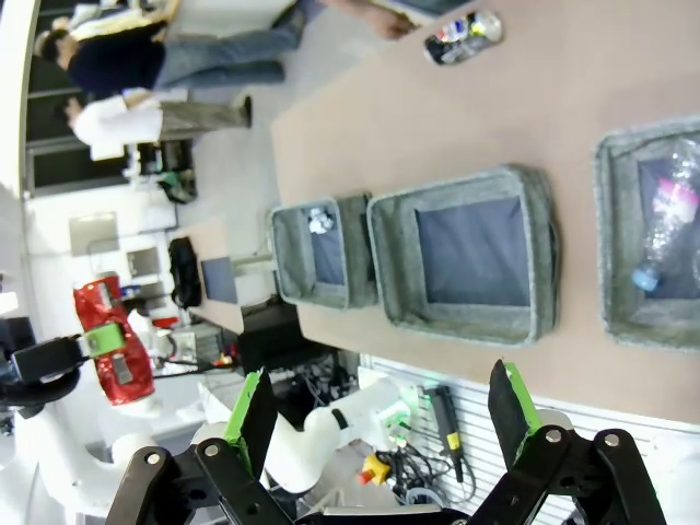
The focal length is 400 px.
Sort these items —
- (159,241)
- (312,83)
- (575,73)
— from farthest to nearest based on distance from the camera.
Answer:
(159,241) > (312,83) > (575,73)

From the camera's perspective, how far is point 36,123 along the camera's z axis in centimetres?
433.3

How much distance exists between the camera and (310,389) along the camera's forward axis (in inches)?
108.38

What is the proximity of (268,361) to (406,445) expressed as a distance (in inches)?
46.52

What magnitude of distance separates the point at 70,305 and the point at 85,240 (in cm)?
95.2

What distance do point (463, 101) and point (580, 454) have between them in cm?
56.5

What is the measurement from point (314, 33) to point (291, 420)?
104.45 inches

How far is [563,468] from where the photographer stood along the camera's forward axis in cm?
8.7

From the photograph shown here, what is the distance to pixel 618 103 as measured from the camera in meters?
0.36

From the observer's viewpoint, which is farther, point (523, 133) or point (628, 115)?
point (523, 133)

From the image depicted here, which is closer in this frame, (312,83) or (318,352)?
(318,352)

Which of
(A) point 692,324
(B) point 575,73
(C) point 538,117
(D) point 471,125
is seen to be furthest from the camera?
(D) point 471,125

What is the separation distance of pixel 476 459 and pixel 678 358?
0.59 meters

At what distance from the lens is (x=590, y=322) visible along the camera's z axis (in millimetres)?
450

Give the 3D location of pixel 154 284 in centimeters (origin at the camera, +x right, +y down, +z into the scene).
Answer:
(-279.8, 19.7, 543.9)

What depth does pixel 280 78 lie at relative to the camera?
2.55m

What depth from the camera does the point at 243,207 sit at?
3.62 meters

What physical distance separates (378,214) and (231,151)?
3.45 metres

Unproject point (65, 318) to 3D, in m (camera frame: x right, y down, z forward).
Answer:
(-3.900, 0.657, 4.609)

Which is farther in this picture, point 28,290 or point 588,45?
point 28,290

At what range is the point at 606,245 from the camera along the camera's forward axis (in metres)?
0.36

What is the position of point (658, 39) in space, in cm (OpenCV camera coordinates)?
(35.3, -26.1, 29.6)

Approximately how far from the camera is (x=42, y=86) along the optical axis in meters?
4.21
